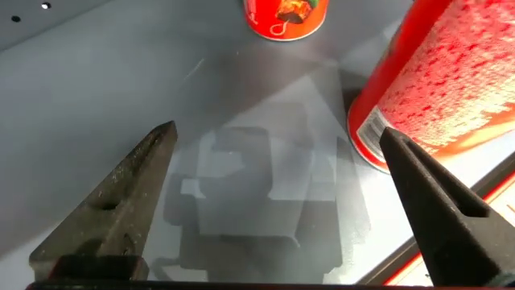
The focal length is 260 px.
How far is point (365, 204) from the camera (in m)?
0.15
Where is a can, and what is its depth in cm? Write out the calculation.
Position in the image: (283, 20)
Opposite edges: (247, 20), (323, 20)
Size in the image = 323 - 247 = 76 px
Physical size: about 6.0 cm
Distance = focal length * physical size / size in the image = 260 * 6.0 / 76 = 20.5 cm
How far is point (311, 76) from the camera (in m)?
0.19
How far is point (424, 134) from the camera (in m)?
0.12
